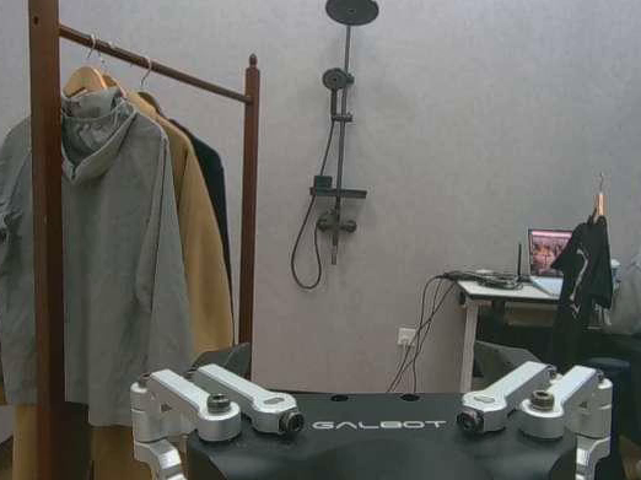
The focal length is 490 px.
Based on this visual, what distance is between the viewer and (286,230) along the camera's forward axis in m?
2.48

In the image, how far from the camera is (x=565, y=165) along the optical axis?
2346 millimetres

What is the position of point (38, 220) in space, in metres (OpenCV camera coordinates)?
(-0.552, -0.038, 0.962)

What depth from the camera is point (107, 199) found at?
980 mm

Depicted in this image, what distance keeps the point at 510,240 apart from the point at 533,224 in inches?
5.51

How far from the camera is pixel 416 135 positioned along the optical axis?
2.39 metres

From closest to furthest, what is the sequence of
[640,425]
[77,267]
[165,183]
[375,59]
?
[165,183] → [77,267] → [640,425] → [375,59]

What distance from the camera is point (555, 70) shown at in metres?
2.31

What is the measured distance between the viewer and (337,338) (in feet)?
8.26

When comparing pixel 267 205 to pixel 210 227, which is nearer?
pixel 210 227

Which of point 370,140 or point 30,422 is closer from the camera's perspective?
point 30,422

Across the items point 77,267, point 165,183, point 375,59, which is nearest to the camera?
point 165,183

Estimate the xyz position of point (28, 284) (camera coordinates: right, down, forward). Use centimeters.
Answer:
(-62.6, 9.5, 105.4)

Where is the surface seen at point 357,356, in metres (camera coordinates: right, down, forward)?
(0.198, 0.611, 2.518)

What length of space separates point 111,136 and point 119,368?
1.522 ft

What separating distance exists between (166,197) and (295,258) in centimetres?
156.8

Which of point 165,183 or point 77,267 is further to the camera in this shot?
point 77,267

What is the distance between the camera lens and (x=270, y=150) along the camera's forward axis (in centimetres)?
245.4

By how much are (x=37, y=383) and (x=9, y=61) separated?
2184mm

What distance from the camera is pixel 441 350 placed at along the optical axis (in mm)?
2448

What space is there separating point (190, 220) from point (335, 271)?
5.037ft

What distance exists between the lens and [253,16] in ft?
7.88

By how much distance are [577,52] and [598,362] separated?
4.955 feet
